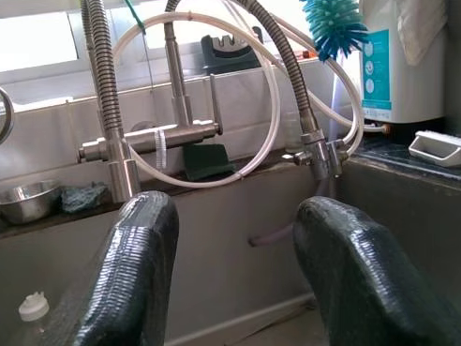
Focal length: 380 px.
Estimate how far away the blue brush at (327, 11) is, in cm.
39.5
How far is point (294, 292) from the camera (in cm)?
60.4
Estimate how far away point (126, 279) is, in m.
0.061
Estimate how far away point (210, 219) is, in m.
0.528
